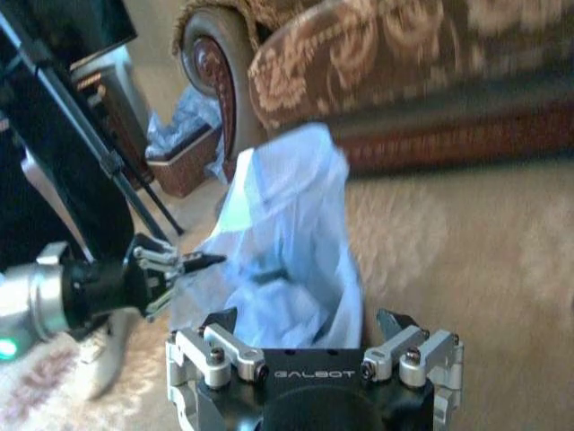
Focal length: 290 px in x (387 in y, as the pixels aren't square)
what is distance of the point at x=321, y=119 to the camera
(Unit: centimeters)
It's about 90.3 cm away.
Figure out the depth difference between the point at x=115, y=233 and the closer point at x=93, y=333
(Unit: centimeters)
About 16.9 cm further away.
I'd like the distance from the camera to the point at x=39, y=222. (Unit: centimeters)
Maybe 81.0 cm.
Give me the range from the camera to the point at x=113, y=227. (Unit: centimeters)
Approximately 100.5 cm.
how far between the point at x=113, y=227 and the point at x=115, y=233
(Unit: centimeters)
I'd say 1.6 cm.
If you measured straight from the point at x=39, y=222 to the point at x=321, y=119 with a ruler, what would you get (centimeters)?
Approximately 83.9 cm.
